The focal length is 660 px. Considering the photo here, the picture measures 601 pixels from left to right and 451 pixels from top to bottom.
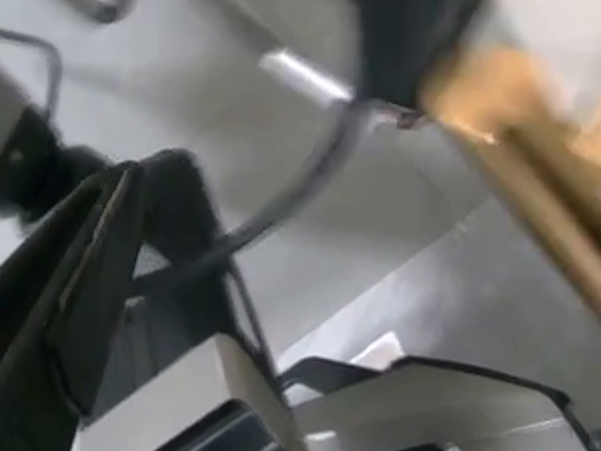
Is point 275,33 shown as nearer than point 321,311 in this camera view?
Yes

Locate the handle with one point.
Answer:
(569, 163)

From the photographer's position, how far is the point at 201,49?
0.656 m

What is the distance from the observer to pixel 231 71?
2.234 ft

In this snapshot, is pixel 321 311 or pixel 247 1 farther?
pixel 321 311

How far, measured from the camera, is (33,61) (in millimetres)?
655

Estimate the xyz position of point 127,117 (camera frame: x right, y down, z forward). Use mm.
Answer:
(-182, -116, 707)

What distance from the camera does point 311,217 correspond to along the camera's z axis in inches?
33.64

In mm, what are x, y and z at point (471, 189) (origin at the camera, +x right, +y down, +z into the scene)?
(230, -49, 864)

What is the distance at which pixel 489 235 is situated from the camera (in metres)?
0.860

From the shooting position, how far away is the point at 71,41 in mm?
633

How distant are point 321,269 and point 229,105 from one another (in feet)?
1.019

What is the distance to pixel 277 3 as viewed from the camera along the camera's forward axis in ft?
2.114

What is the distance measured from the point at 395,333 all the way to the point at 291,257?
181 millimetres

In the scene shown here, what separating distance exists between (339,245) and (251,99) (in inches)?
10.68

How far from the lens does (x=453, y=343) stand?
84.0 centimetres

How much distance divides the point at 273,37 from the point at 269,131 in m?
0.118
